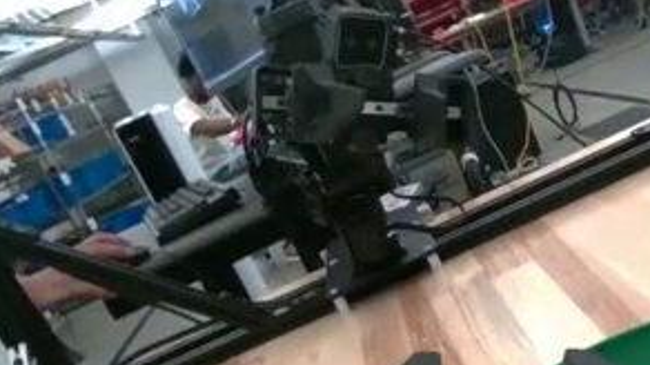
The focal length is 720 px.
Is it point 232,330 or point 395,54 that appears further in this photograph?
point 232,330

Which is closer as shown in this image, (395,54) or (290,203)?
(395,54)

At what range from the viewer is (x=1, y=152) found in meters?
4.597

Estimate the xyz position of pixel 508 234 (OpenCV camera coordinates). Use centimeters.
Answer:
(19.5, 5.5, 74.1)

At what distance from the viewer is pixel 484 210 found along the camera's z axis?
2.667 feet

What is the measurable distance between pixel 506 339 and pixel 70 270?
18.51 inches

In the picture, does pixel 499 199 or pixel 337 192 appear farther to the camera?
pixel 499 199

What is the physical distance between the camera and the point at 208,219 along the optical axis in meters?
1.307

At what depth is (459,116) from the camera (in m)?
0.613

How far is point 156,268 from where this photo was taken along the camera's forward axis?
1197mm

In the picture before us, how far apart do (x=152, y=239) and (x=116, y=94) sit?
3.718 meters

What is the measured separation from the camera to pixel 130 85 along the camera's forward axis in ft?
15.834

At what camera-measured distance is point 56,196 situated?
4.659 meters

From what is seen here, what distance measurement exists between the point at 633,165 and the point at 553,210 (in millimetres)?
102

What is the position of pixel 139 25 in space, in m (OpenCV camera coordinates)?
(-1.121, -0.955, 4.789)

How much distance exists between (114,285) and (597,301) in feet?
1.646

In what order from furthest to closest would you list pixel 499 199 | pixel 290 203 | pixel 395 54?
pixel 290 203 > pixel 499 199 > pixel 395 54

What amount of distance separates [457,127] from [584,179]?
0.737ft

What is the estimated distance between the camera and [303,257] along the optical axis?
122.8 cm

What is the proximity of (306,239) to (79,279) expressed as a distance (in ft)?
1.632

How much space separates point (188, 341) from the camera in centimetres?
82.0

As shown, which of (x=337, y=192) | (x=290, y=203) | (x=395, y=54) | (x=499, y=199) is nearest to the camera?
(x=395, y=54)

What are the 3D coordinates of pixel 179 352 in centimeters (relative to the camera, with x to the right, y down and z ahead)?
(-15.8, 19.0, 81.0)
